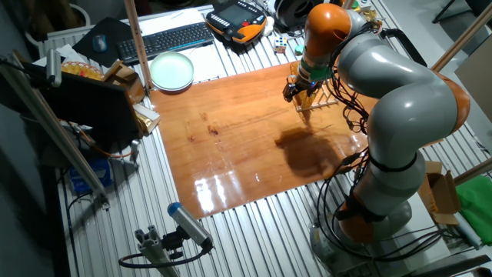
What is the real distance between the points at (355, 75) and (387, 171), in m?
0.240
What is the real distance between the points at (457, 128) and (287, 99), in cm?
65.8
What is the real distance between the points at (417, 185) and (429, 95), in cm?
24.0
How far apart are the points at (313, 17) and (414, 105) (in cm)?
41.4
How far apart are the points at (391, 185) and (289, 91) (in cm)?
53.3
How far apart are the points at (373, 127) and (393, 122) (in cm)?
4.8
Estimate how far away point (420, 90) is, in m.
0.720
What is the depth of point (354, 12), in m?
1.009
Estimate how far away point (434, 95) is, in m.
0.707
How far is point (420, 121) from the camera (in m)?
0.690
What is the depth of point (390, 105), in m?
0.714
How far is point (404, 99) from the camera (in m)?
0.707
